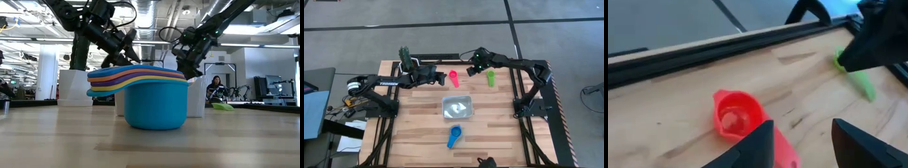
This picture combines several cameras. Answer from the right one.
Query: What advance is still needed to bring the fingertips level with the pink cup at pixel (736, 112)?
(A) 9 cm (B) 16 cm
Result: B
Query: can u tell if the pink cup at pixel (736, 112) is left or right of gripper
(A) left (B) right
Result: A
